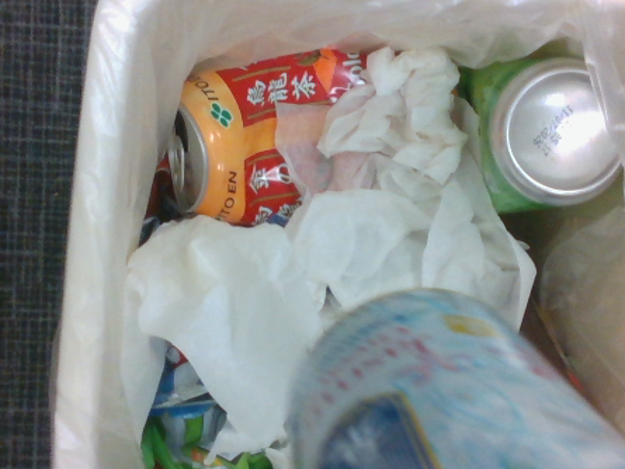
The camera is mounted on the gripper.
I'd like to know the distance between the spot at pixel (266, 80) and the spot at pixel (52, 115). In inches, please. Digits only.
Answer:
12.1
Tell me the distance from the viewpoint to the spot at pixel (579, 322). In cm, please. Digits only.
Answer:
37.8
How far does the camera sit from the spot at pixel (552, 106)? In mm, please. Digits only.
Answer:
323
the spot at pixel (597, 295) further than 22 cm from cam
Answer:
yes
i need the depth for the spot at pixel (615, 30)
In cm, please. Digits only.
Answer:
28.8
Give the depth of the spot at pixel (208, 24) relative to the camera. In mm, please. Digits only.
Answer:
289
